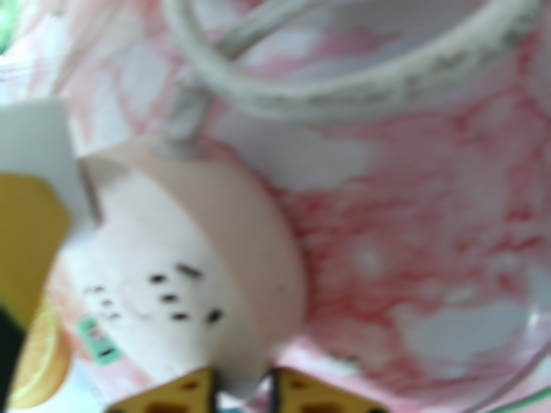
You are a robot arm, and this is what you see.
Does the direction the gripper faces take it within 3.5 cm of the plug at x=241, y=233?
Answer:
no
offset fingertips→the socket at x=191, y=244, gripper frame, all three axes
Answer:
2 cm to the left, 5 cm up and 0 cm forward from the fingertips.
